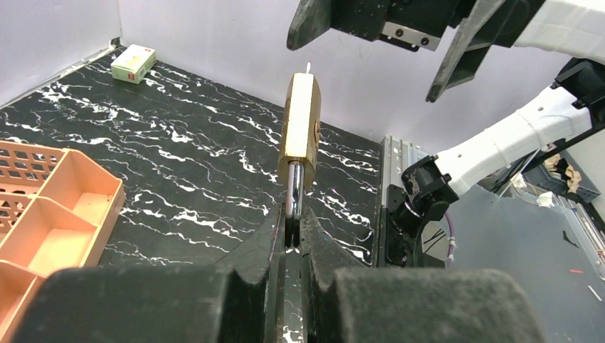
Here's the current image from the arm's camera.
Who's farther from the camera here, the small box located at <134, 63> or the big brass padlock located at <300, 125>?
The small box lies farther out.
Depth ordering question: the surface at <87, 231> in front of the surface at <180, 200> relative to the camera?
yes
Quick one: depth of the surface at <202, 237>? A rough figure will do.
The surface at <202, 237> sits about 0.47 m away.
For the log: distance between the small box located at <134, 63> and the big brass padlock located at <300, 125>? A rough figure will do.
About 0.70 m, straight-line.
Check the photo: how much farther is the surface at <543, 20> than the surface at <267, 273>? A rough figure will do.
0.23 m more distance.
